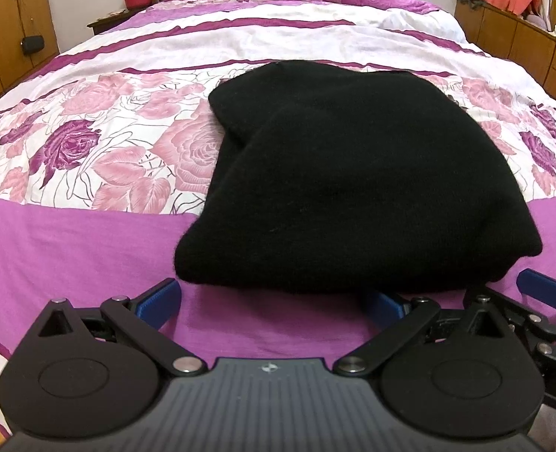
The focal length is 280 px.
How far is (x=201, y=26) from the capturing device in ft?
1.774

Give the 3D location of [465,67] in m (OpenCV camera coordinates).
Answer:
(0.349, -0.287, 0.364)

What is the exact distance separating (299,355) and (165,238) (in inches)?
3.90

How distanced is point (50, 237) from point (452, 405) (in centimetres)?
22.9

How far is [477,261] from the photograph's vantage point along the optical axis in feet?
0.385

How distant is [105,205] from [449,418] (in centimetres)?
21.0

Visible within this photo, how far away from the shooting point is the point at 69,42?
5.085ft

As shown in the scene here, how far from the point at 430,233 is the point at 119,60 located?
51.1cm

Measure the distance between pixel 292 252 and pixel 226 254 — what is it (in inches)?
1.09

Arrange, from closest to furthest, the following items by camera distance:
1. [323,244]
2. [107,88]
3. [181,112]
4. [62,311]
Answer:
[62,311] → [323,244] → [181,112] → [107,88]

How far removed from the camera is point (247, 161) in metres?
0.127

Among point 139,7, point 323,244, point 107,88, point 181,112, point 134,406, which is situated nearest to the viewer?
point 134,406

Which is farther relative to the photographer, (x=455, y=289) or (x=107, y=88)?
(x=107, y=88)

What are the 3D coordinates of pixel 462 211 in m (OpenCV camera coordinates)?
(0.092, -0.006, 0.117)

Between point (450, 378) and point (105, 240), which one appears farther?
point (105, 240)

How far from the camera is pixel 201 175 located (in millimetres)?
188

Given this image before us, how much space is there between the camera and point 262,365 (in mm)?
63

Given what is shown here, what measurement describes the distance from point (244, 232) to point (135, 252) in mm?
76

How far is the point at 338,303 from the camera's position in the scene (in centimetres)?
13.4

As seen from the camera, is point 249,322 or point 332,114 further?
point 332,114

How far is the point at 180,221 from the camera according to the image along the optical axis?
163 millimetres

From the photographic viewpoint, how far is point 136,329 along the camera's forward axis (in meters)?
0.072

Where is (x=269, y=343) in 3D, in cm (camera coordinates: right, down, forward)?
(-0.4, 5.5, 12.2)
